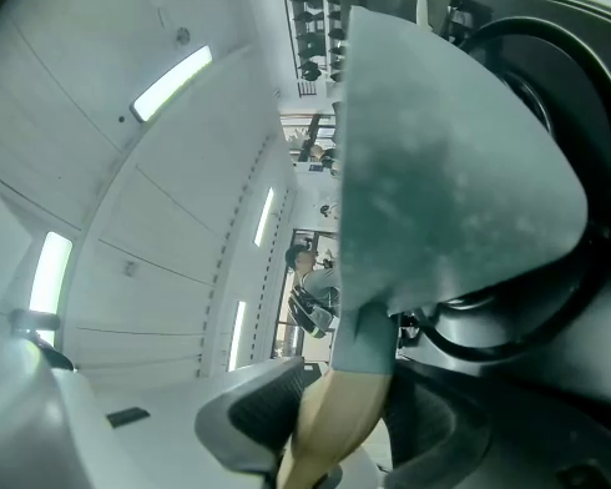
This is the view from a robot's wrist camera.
Find the distance between point [195, 233] and the camera. [centimeters] No need to be exact. Say it as you would aloud.
Two hundred thirty-four centimetres
Judging from the image, how far is point [205, 172] from point [192, 318], in centimeters? No need to be exact. Say it as you would aloud.
One hundred ninety-one centimetres
Checking: how far is point [208, 308] from my camera right now, in centimeters? No need to be exact. Say it as you would aloud.
Two hundred sixty-two centimetres
Let me know the depth of point [192, 318]. [centimeters] No need to be exact. Say it as you would aloud.
Two hundred thirty centimetres
please estimate depth for point [254, 183]
[centimeters] No need to be exact. Say it as you would aloud.
Three hundred thirty-nine centimetres
If I'm looking through this camera, how far away is point [205, 172], in centimeters? No need to be exact. Say it as you would aloud.
Two hundred thirty-seven centimetres
What is the distance between point [217, 321] and point [196, 201], measured point to point, in centimeters? No need to be exact. Say it as you would aloud.
One hundred sixty-six centimetres
